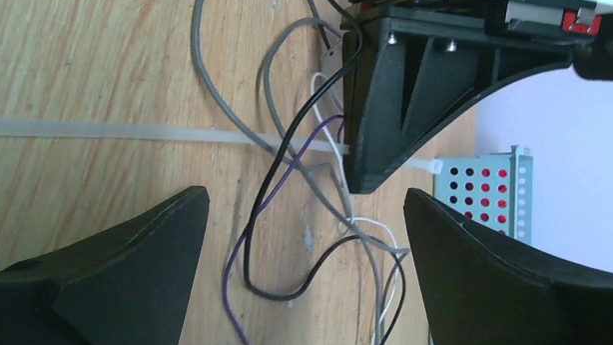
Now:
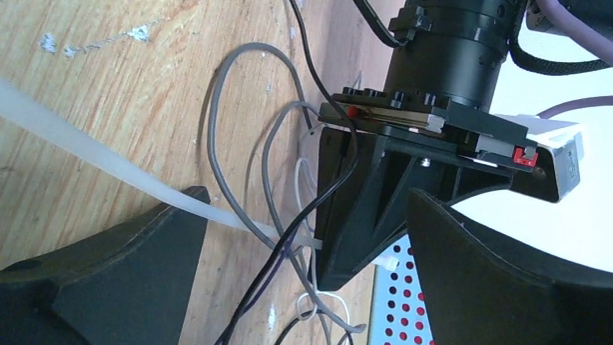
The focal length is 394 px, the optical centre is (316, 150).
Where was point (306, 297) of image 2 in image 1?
[347, 225]
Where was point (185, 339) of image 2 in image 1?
[208, 243]
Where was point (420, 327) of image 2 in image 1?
hidden
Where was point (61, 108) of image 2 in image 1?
[39, 1]
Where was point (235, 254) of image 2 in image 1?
[255, 168]
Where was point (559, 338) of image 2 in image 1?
on the gripper
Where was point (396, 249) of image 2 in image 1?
[453, 186]
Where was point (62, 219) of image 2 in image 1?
[57, 108]
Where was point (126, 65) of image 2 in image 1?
out of view
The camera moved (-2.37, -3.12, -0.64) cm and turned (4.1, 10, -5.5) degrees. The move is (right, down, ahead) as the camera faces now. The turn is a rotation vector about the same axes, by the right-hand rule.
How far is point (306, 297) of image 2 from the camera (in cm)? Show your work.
Same point in image 1: (347, 225)
Lens distortion: small
Corrected for the turn = (347, 225) rotated by (-4.1, -10, 5.5) degrees = (269, 254)
Parallax in y = 254 - 297 = -43 px
Pixels from centre = 254 - 150 = 104 px
Depth = (focal length × move down - pixels from centre × move ahead) / parallax = (394 × (-3.12) - 104 × (-0.64)) / (-43) = (-1229.28 - (-66.56)) / (-43) = -1162.72 / (-43) = 27.0 cm
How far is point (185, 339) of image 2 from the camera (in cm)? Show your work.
Same point in image 1: (208, 243)
Lens distortion: small
Corrected for the turn = (208, 243) rotated by (-4.1, -10, 5.5) degrees = (116, 266)
Parallax in y = 266 - 339 = -73 px
Pixels from centre = 266 - 150 = 116 px
Depth = (focal length × move down - pixels from centre × move ahead) / parallax = (394 × (-3.12) - 116 × (-0.64)) / (-73) = (-1229.28 - (-74.24)) / (-73) = -1155.04 / (-73) = 15.8 cm
